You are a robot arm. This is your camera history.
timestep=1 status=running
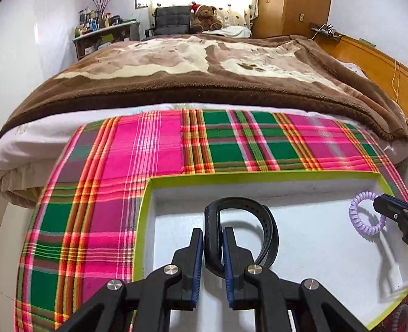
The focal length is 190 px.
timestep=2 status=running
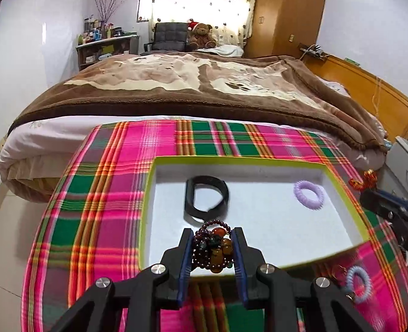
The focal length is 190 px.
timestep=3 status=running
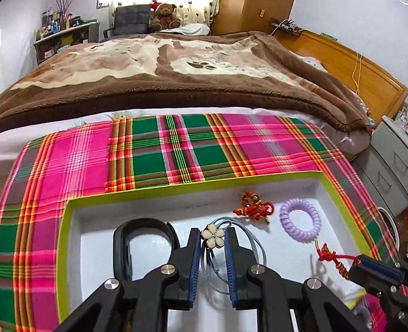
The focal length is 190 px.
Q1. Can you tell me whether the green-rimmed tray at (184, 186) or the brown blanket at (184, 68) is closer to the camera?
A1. green-rimmed tray

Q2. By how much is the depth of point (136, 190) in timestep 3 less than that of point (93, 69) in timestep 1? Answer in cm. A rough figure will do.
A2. 41

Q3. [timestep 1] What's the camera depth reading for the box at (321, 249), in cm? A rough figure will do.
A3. 13

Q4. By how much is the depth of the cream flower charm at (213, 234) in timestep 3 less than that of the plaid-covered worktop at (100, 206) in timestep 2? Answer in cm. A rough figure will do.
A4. 9

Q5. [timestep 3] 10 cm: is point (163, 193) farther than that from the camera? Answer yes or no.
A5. yes

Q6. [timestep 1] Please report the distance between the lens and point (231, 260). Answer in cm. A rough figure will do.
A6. 8

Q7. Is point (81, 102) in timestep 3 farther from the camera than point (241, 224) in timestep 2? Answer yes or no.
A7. yes

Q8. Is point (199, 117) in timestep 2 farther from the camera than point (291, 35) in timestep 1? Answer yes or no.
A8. no

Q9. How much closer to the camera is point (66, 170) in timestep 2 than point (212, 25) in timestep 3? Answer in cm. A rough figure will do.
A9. 169

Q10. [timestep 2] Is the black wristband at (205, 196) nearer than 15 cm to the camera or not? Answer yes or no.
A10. no

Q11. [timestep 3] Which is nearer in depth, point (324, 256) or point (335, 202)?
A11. point (324, 256)

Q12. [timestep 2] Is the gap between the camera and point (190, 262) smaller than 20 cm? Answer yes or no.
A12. yes

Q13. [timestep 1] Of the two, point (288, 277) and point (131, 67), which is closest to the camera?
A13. point (288, 277)

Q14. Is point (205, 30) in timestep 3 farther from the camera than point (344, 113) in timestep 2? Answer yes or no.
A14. yes

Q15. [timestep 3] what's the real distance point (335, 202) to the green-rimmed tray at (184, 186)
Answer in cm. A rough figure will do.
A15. 17

